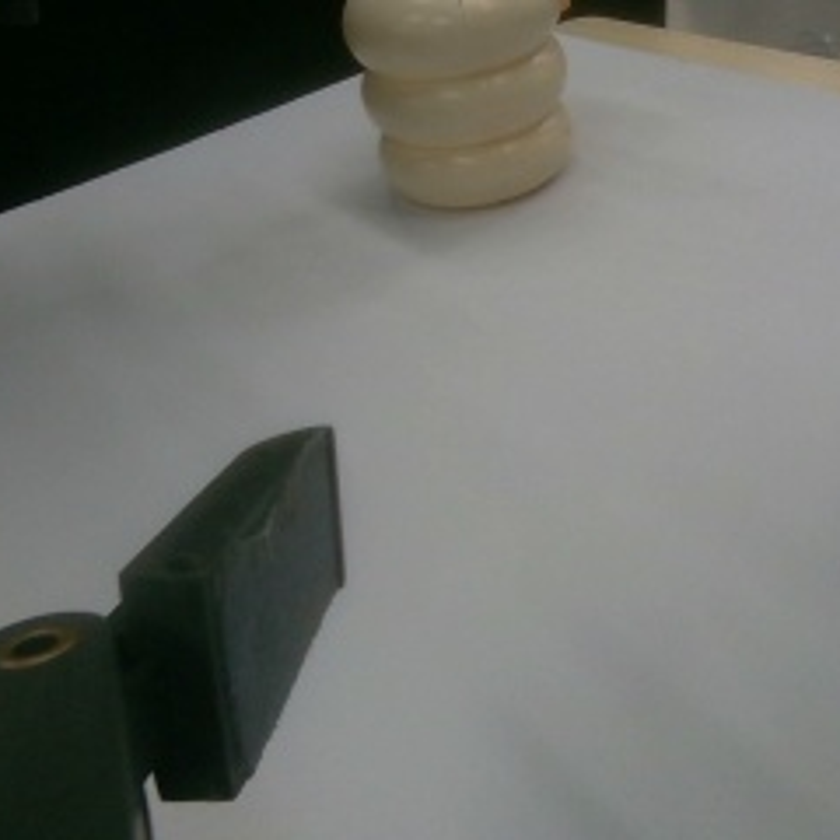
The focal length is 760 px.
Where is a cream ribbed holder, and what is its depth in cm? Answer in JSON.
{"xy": [460, 57], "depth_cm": 33.4}
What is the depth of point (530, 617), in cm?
21.3
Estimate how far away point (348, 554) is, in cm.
23.7
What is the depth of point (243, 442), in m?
0.280
